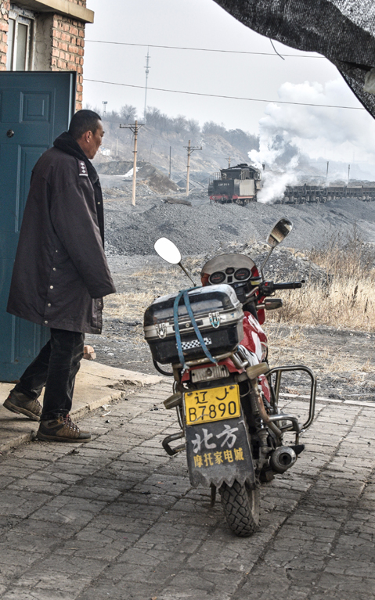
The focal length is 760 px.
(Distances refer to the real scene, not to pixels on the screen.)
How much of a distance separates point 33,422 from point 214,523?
7.51ft

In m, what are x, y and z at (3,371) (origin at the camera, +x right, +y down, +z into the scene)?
(-1.62, 0.63, 6.65)

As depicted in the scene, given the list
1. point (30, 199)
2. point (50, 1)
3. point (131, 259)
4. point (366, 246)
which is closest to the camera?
point (30, 199)

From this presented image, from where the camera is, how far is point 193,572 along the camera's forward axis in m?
3.61

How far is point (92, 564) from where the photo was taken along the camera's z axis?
3.66 metres

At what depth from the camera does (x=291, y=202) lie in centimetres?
6569

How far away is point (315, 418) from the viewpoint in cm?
674

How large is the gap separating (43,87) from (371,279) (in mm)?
12562

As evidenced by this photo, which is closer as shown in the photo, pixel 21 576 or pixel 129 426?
pixel 21 576

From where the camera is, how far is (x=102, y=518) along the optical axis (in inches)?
168

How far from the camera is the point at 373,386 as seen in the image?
9009 mm

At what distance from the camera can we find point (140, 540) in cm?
398

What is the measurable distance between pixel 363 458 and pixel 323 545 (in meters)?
1.71

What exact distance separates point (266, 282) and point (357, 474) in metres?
1.66

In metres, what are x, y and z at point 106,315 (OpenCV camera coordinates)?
(-1.55, 0.30, 14.53)

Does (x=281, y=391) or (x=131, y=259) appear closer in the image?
(x=281, y=391)

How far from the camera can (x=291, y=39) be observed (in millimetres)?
3951

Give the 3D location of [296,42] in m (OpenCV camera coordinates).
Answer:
(0.57, -1.34, 3.95)

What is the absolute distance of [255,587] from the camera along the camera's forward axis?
3466 mm

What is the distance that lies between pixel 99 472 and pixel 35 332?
1.86 metres

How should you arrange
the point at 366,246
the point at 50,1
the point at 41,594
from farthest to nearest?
the point at 366,246 > the point at 50,1 > the point at 41,594

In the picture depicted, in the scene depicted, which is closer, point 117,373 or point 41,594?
point 41,594

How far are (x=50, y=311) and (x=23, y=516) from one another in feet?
5.38
